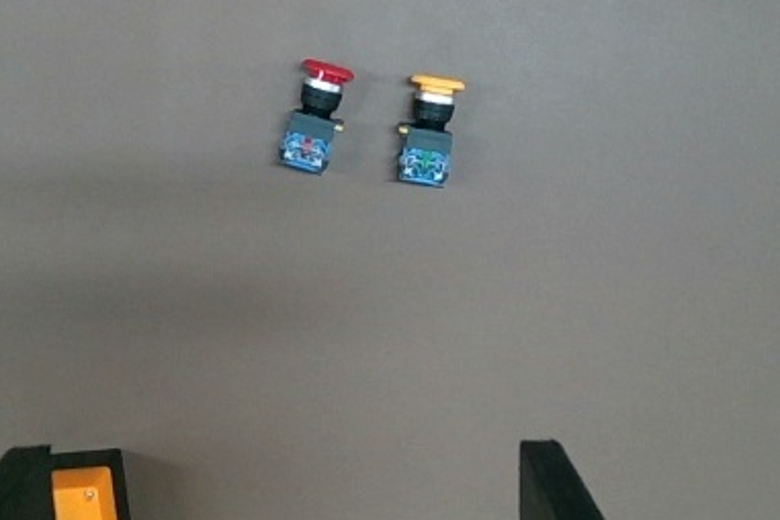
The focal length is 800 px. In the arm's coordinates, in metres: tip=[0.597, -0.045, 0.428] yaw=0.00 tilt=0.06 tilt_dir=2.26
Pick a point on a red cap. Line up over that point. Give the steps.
Red cap: pixel (326, 72)
Where the gripper would land: (339, 206)
Gap right in the image ≈ -0.007 m
Gap up in the image ≈ 0.098 m
Image right, in the arm's axes = (cos(yaw), sin(yaw)) = (cos(0.00), sin(0.00)) = (1.000, 0.000)
Image up, in the arm's axes = (-sin(yaw), cos(yaw)) = (0.000, 1.000)
Move = gap right × image right + gap up × image up = -0.007 × (1.000, 0.000) + 0.098 × (0.000, 1.000) = (-0.007, 0.098) m
New position = tip + move = (0.597, -0.045) + (-0.007, 0.098) = (0.590, 0.053) m
Distance to move = √((-0.007)² + 0.098²) = 0.098 m
Lined up already (within 0.02 m)? 0.098 ≥ 0.02, so no
